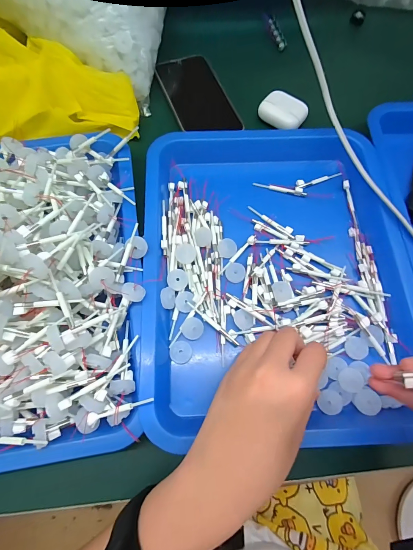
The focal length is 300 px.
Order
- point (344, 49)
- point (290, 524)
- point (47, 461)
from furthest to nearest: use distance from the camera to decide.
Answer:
1. point (344, 49)
2. point (290, 524)
3. point (47, 461)

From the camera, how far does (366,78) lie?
570 mm

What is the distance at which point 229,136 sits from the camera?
1.207 ft

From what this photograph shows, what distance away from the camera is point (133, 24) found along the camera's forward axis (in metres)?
0.353

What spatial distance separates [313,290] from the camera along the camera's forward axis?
0.965 feet

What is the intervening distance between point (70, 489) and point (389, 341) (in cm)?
39.8

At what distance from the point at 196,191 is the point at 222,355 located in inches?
7.32

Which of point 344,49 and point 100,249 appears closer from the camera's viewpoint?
point 100,249

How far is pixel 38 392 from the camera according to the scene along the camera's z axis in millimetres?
234

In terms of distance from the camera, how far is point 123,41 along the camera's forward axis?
35.4 centimetres

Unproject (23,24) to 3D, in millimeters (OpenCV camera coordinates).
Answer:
(-222, -304, 362)

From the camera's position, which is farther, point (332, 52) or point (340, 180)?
point (332, 52)

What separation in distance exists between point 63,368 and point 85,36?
37.5cm

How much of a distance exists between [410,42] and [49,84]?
1.958 feet

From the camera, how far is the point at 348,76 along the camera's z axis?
579mm

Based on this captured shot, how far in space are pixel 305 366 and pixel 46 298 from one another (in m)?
0.211

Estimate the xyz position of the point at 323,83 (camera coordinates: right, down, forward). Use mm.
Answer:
(124, -204, 318)

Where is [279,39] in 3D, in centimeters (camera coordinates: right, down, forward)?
(10.9, -34.8, 44.2)

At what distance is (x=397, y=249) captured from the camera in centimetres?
29.9

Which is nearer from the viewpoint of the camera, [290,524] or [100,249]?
[100,249]

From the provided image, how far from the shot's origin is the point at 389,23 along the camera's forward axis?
0.519 metres

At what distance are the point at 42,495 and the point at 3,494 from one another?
44 millimetres

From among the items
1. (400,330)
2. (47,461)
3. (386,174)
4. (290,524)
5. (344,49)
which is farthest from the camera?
(344,49)
